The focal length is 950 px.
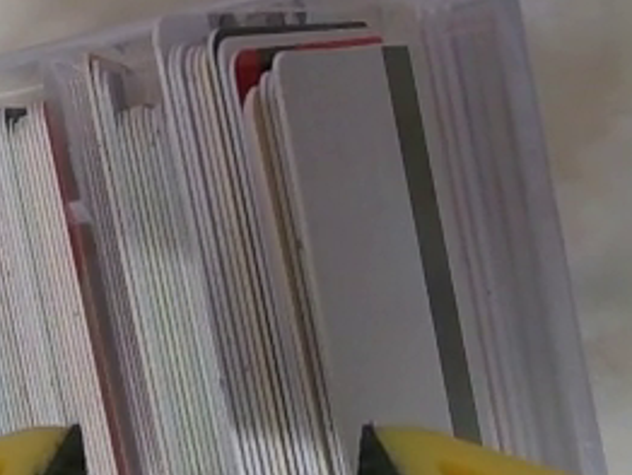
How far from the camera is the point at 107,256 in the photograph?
134 millimetres

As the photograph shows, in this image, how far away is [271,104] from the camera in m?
0.11

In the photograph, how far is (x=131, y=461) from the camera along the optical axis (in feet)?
0.45

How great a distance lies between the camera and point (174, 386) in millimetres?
123

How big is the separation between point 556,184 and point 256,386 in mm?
80

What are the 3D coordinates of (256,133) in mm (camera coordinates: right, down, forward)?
(-7, -12, 112)

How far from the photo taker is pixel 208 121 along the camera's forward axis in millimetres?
114

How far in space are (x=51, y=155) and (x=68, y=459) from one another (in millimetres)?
55

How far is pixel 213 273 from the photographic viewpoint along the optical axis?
0.12 meters

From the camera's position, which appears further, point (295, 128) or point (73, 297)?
point (73, 297)

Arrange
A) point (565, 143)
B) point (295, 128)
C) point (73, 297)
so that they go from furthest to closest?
point (565, 143) > point (73, 297) > point (295, 128)

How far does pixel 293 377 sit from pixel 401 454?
0.03m

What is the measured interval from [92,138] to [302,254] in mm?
36

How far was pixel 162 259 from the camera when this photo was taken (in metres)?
0.12

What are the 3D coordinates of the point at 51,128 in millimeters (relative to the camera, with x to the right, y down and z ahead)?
(-38, -15, 132)

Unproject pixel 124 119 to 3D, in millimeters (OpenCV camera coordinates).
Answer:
(-25, -15, 122)

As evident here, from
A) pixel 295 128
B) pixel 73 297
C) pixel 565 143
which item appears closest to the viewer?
pixel 295 128

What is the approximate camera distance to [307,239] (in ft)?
0.37

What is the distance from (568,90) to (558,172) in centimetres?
1.5

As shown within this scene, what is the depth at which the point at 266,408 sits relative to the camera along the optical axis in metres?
0.12

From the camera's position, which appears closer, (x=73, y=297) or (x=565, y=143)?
(x=73, y=297)
